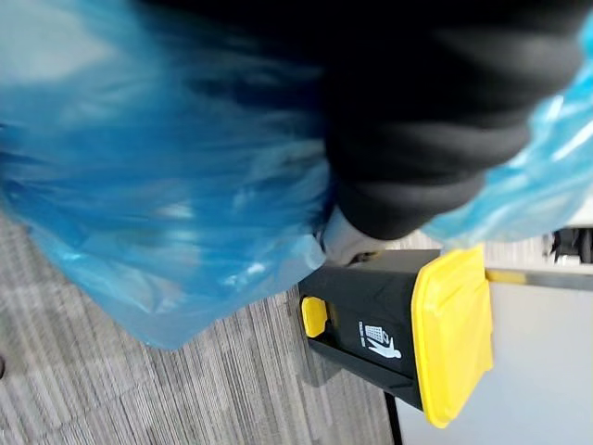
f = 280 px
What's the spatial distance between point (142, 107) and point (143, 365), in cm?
65.4
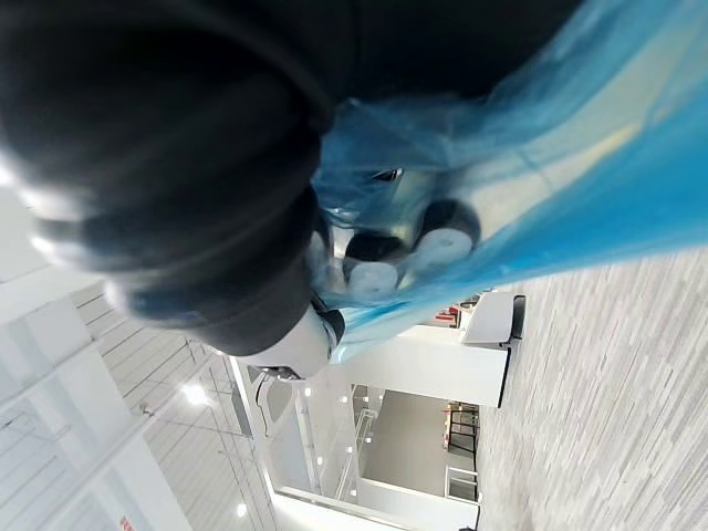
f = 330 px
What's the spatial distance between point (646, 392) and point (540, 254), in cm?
181.8
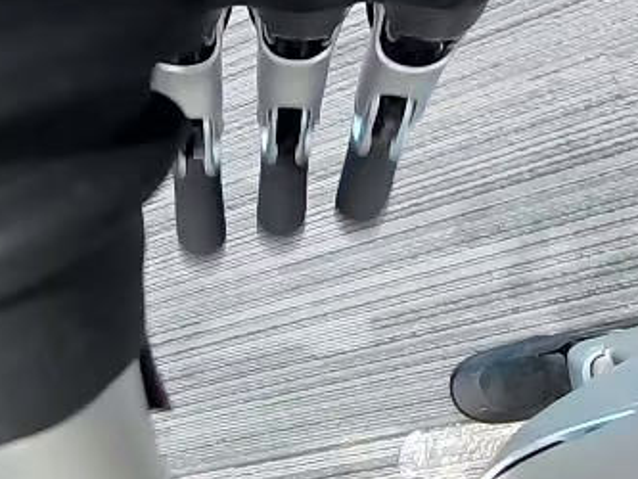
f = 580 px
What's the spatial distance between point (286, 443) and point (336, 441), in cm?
5.1
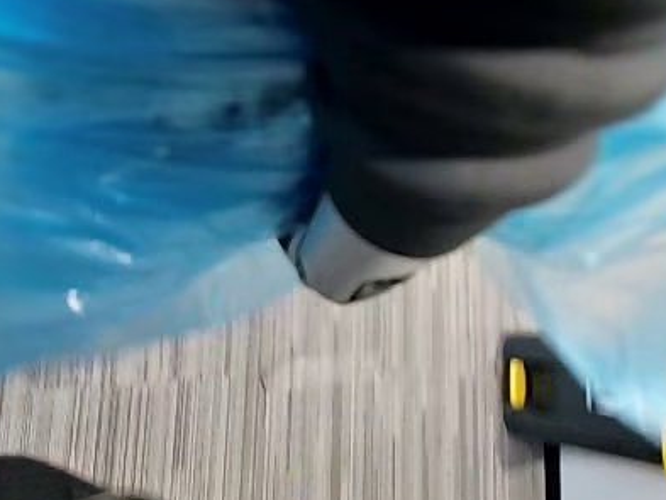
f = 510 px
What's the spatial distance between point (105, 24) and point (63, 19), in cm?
0.7
